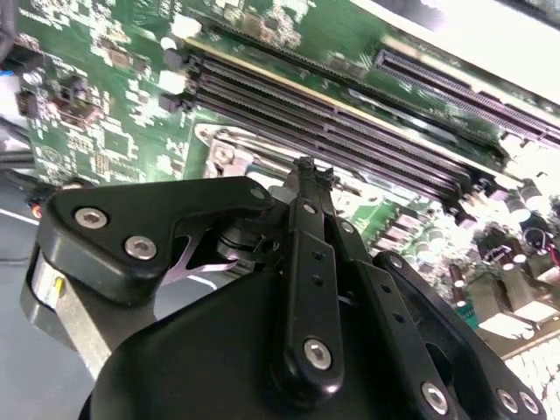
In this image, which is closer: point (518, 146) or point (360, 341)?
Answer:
point (360, 341)
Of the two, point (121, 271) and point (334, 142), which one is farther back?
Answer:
point (334, 142)
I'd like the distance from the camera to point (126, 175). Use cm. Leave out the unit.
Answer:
20.5
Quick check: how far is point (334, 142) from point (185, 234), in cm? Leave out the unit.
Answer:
9.9
